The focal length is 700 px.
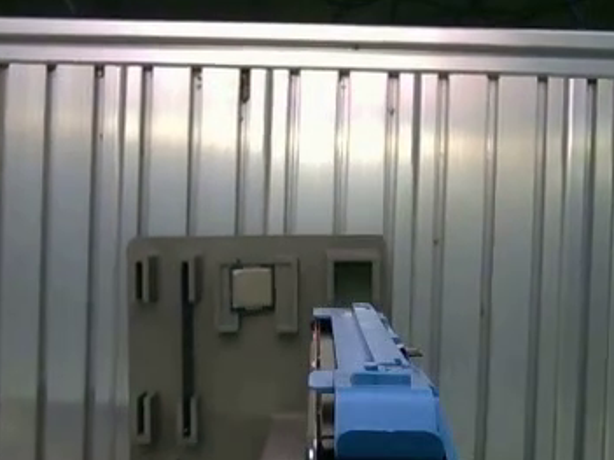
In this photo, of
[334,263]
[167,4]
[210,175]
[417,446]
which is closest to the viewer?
[417,446]

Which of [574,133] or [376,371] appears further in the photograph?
[574,133]

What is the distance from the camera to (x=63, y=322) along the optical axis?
1.870 ft

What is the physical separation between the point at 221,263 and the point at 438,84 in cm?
22.5

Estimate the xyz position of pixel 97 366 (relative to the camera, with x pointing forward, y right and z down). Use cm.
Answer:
(57.0, -17.1, 11.1)

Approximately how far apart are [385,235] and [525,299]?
123 mm

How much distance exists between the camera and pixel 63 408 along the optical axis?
0.57 meters

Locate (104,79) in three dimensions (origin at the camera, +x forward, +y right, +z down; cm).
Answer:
(56.9, -16.5, -12.3)

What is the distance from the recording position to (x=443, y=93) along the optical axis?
557 mm

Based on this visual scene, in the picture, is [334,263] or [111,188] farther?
[111,188]

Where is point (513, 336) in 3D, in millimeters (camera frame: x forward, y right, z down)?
(552, 166, 86)

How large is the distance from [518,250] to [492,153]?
0.267 feet

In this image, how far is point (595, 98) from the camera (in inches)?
21.62

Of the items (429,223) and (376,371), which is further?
(429,223)

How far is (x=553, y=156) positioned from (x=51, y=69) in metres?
0.41

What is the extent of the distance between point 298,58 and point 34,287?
28.5 centimetres

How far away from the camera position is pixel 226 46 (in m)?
0.56

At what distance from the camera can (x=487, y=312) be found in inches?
21.82

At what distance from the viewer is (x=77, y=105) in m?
0.57

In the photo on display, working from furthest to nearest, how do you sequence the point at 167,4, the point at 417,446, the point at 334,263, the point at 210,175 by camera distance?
the point at 167,4 → the point at 210,175 → the point at 334,263 → the point at 417,446

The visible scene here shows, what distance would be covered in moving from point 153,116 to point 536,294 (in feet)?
1.12

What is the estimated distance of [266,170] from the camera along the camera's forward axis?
563mm

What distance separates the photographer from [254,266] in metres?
0.55
